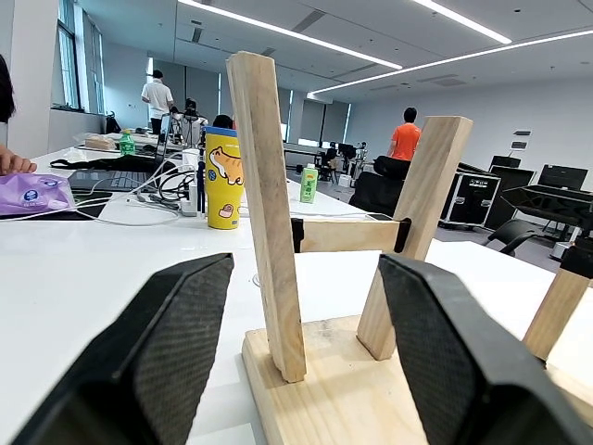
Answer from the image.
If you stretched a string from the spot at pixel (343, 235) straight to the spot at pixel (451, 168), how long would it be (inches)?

4.3 inches

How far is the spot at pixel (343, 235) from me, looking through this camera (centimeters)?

21.7 centimeters

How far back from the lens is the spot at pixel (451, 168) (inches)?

9.2 inches

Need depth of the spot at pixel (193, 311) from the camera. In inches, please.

2.8 inches

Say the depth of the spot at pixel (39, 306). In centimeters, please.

29.2 centimeters

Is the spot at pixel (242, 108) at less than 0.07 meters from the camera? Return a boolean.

false

